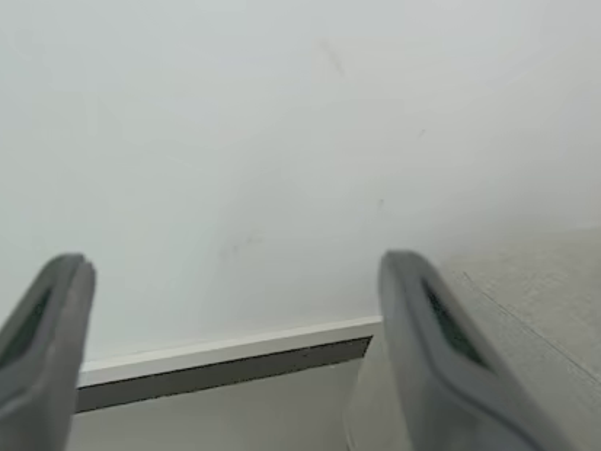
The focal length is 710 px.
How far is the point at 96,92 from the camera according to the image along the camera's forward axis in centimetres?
62.6

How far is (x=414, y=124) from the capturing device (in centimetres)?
86.0

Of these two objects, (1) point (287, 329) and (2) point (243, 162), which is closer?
(2) point (243, 162)

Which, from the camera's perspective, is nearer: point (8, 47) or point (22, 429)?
point (22, 429)

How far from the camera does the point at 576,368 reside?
1.771 ft

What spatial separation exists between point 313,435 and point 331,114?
386mm

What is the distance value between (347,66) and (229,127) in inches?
5.69

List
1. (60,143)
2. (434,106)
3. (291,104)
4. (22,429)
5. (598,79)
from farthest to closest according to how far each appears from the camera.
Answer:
(598,79) → (434,106) → (291,104) → (60,143) → (22,429)

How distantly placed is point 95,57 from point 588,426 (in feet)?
1.592

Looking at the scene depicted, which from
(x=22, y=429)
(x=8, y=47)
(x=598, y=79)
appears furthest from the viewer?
(x=598, y=79)

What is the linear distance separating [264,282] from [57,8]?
1.357ft

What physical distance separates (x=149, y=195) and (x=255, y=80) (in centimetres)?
15.7

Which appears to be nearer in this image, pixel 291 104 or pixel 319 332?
pixel 291 104

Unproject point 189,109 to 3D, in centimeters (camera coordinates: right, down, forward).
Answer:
(-10.7, -11.4, 68.7)

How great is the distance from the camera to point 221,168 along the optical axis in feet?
2.432

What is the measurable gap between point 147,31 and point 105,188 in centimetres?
15.8

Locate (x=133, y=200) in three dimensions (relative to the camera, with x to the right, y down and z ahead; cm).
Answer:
(-16.7, -2.6, 70.4)

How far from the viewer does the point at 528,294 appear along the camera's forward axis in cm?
59.8

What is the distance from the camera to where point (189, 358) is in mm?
841

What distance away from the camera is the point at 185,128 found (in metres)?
0.694

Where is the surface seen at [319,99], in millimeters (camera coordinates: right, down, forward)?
(21, -135, 766)

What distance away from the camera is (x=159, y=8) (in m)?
0.618

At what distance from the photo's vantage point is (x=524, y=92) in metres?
0.932
